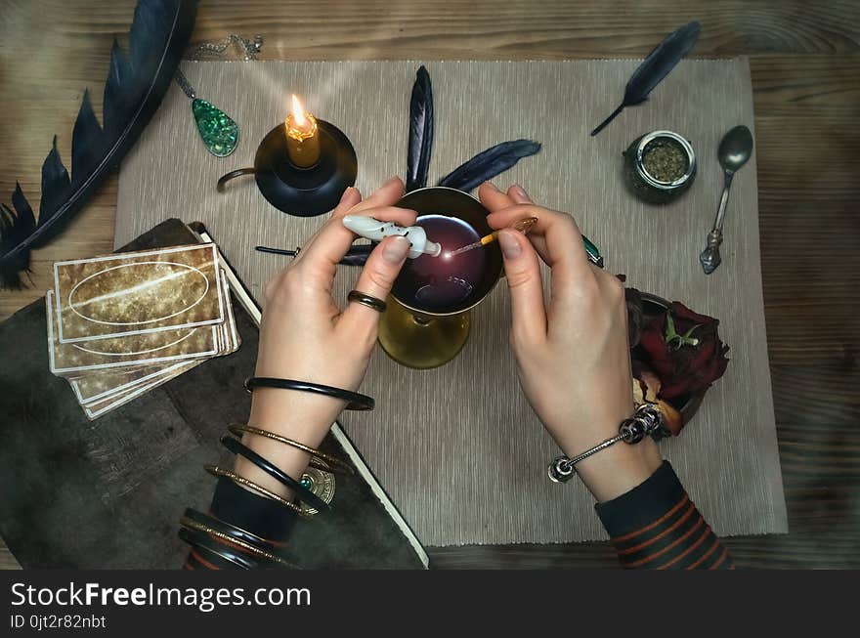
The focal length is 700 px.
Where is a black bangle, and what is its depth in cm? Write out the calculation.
Position in the image: (314, 388)
Edge pixels: (245, 379), (374, 402)
Span in pixels = sqrt((374 - 245)^2 + (402 - 379)^2) = 131 px
True span: about 7.3 cm
Depth = focal length * true span / span in pixels = 700 * 7.3 / 131 = 39.0 cm
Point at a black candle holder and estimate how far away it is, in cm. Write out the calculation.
Position in the image: (298, 179)
Edge pixels: (218, 182), (358, 166)
Span in pixels = sqrt((358 - 218)^2 + (182 - 166)^2) = 141 px
True span: about 10.1 cm
Depth = focal length * true span / span in pixels = 700 * 10.1 / 141 = 50.1 cm
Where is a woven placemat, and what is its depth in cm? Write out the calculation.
Position in the image: (478, 396)
Edge pixels: (175, 88), (771, 425)
Span in pixels = sqrt((771 - 175)^2 + (425 - 88)^2) = 685 px
True span: about 50.1 cm
Depth = focal length * true span / span in pixels = 700 * 50.1 / 685 = 51.2 cm
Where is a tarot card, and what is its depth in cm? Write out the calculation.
Position in the image: (129, 347)
Edge pixels: (49, 351), (217, 343)
Span in pixels = sqrt((217 - 49)^2 + (351 - 343)^2) = 168 px
True span: about 11.4 cm
Depth = focal length * true span / span in pixels = 700 * 11.4 / 168 = 47.5 cm
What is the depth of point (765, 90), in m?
0.55
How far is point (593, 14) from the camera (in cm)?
54.4
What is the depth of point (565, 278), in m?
0.40
